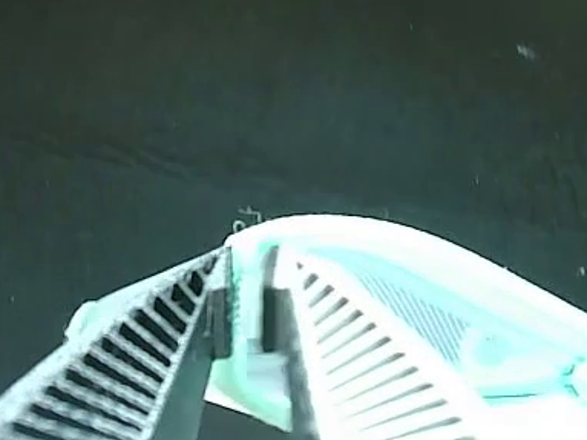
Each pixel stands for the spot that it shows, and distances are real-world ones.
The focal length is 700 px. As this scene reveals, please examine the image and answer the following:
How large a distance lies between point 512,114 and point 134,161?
16.4 centimetres

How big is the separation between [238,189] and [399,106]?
78mm

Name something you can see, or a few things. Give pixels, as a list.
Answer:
- pouch (449, 331)

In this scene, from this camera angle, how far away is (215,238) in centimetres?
29.9

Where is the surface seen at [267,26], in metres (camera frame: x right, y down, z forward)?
(-0.011, -0.085, 0.300)

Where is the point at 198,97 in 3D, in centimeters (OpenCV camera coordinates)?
(-4.2, -5.4, 30.1)

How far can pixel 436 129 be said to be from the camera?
29.7 cm

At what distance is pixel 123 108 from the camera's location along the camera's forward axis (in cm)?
30.2

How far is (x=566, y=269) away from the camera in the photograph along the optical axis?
28.9 cm

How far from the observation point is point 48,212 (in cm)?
30.1

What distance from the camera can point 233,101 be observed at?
0.300 metres

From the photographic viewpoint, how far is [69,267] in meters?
0.298

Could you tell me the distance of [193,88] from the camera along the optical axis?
30.1 centimetres

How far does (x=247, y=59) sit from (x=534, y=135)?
12.7cm

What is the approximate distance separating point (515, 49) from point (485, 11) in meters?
0.021
